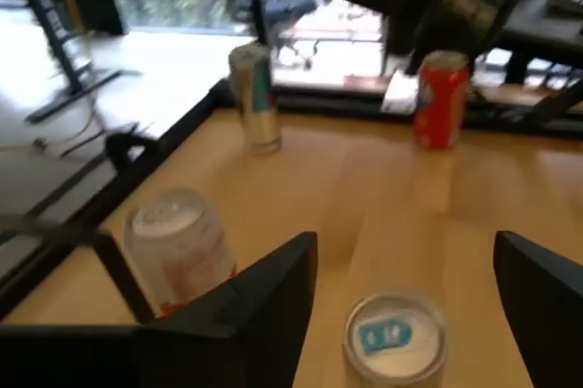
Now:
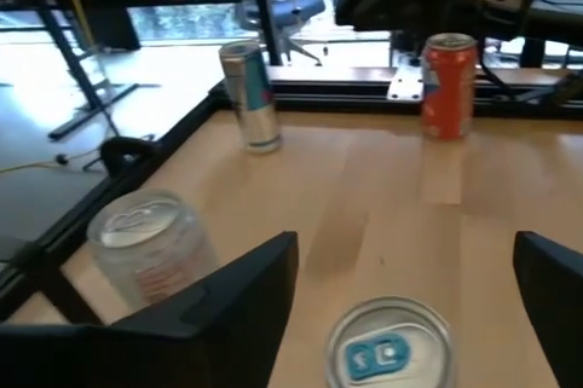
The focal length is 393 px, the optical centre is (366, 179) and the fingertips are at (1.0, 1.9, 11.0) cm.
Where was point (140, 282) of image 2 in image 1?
[168, 270]
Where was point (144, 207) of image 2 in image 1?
[172, 202]
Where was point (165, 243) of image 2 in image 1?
[191, 236]
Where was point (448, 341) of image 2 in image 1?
[441, 324]
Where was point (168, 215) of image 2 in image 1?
[194, 211]
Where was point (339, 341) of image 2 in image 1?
[353, 322]
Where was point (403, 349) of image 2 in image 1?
[406, 329]
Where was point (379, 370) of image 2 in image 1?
[387, 345]
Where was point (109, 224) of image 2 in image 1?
[140, 215]
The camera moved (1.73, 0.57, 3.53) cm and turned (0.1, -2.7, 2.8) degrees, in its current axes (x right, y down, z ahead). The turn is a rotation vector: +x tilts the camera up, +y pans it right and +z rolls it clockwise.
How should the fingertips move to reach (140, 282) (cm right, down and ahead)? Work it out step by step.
Same point in image 1: (168, 270)
Lens distortion: small
Corrected for the turn = (168, 270) rotated by (-0.1, 2.7, -2.8) degrees = (195, 278)
Disparity in x = 195 − 140 = 55 px
Pixels from centre = 195 − 366 = -171 px
Depth = (focal length × move right − pixels from centre × move ahead) ÷ disparity = (393 × 1.73 − (-171) × 3.53) ÷ 55 = (679.89 − (-603.63)) ÷ 55 = 1283.52 ÷ 55 = 23.3 cm
Right of the camera = (x − centre x) × depth ÷ focal length = (140 − 366) × 23.3 ÷ 393 = -13.4 cm
Down from the camera = (y − centre y) × depth ÷ focal length = (282 − 179) × 23.3 ÷ 393 = 6.1 cm
Offset = (right, down, depth) − fingertips = (-13.4, 6.1, 23.3) − (1.0, 1.9, 11.0) = (-14.4, 4.2, 12.3) cm
Would the fingertips close on that exact spot? no
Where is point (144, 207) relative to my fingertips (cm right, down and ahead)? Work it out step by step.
Same point in image 1: (172, 202)
Lens distortion: small
Corrected for the turn = (172, 202) rotated by (-0.1, 2.7, -2.8) degrees = (196, 211)
Disparity in x = 196 − 144 = 52 px
Pixels from centre = 196 − 366 = -170 px
Depth = (focal length × move right − pixels from centre × move ahead) ÷ disparity = (393 × 1.73 − (-170) × 3.53) ÷ 52 = (679.89 − (-600.1)) ÷ 52 = 1279.99 ÷ 52 = 24.6 cm
Right of the camera = (x − centre x) × depth ÷ focal length = (144 − 366) × 24.6 ÷ 393 = -13.9 cm
Down from the camera = (y − centre y) × depth ÷ focal length = (207 − 179) × 24.6 ÷ 393 = 1.8 cm
Offset = (right, down, depth) − fingertips = (-13.9, 1.8, 24.6) − (1.0, 1.9, 11.0) = (-14.9, -0.1, 13.6) cm
Would the fingertips close on that exact spot? no
